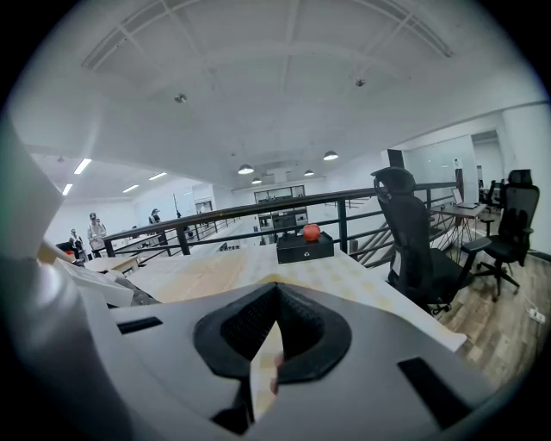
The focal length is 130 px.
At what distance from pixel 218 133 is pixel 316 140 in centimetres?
349.8

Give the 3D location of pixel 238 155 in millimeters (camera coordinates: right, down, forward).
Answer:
(-1549, -2503, 4703)

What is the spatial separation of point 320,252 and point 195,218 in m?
0.99

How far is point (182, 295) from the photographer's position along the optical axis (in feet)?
1.20

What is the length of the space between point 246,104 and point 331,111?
2.42 meters

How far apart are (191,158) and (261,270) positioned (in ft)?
13.95

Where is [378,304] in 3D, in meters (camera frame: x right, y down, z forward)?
(0.244, 0.207, 0.235)

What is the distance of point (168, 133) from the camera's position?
2172 mm

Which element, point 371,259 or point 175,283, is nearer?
point 175,283

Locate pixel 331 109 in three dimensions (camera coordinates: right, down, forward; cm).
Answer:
(154.4, -316.2, 295.3)

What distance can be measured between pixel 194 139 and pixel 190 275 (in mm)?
4051

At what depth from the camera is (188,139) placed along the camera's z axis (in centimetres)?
282.7

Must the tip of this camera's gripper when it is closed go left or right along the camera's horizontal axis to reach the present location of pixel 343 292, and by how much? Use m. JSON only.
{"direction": "right", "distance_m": 0.192}

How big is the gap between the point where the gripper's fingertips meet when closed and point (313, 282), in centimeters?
34.5

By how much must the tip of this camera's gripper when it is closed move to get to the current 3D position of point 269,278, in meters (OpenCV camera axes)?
(-0.017, 0.134, 0.282)

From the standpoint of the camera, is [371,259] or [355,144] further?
[355,144]

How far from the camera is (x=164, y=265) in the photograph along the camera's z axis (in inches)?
25.14

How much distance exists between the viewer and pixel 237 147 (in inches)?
166.32

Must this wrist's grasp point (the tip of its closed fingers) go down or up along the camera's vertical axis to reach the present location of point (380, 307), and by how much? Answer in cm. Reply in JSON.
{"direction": "down", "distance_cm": 15.6}

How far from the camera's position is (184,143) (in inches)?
109.20

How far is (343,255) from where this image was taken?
0.53 meters

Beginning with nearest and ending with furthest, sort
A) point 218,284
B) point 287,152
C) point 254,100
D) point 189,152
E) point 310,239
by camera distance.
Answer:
1. point 218,284
2. point 310,239
3. point 254,100
4. point 189,152
5. point 287,152

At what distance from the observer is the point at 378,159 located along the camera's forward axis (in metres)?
3.63

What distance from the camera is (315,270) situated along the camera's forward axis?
458 millimetres

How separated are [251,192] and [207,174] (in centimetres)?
285.0

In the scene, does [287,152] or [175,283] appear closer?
[175,283]

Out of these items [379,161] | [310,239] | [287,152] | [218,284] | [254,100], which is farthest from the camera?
[287,152]
